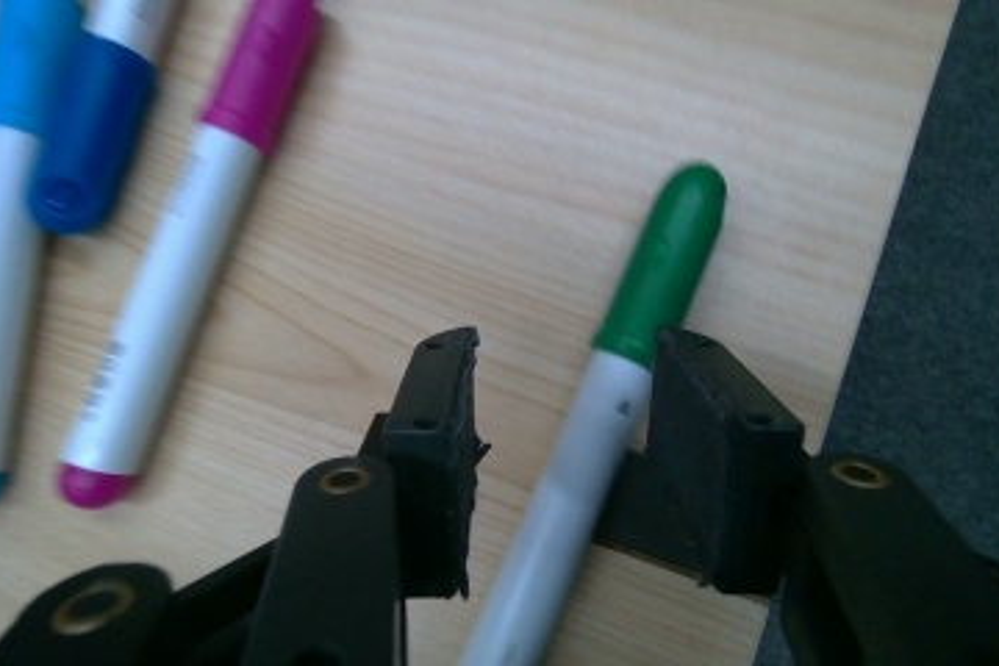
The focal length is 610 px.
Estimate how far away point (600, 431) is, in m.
0.13
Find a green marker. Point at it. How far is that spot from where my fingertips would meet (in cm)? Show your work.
Where the fingertips would meet: at (559, 367), depth: about 11.2 cm
Green marker: at (667, 267), depth: about 13.0 cm
Ahead = object depth - fingertip depth = 13.0 - 11.2 = 1.8 cm
Right of the fingertips: about 2.5 cm
Down from the fingertips: about -2.0 cm
Straight-line distance = sqrt(ahead^2 + right^2 + down^2) = sqrt(1.8^2 + 2.5^2 + (-2.0)^2) = 3.7 cm
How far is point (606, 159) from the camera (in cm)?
14.7
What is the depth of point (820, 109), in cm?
14.5
